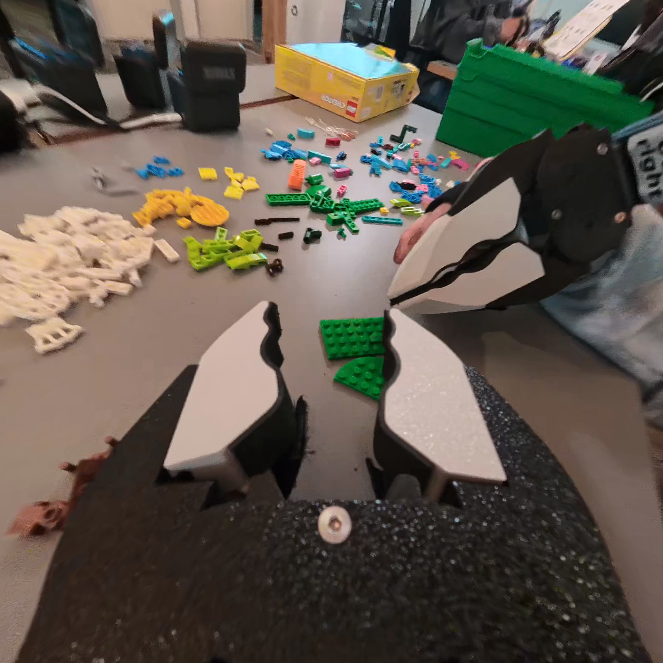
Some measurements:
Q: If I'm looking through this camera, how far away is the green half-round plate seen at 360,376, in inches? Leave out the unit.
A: 7.3
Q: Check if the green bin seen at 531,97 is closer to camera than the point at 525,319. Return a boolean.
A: False
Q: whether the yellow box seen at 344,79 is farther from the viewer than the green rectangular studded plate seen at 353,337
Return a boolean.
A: True
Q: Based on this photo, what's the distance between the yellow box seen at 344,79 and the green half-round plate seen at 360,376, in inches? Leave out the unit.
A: 21.2
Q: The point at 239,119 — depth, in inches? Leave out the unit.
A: 15.1
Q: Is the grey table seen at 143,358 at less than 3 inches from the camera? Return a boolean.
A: False
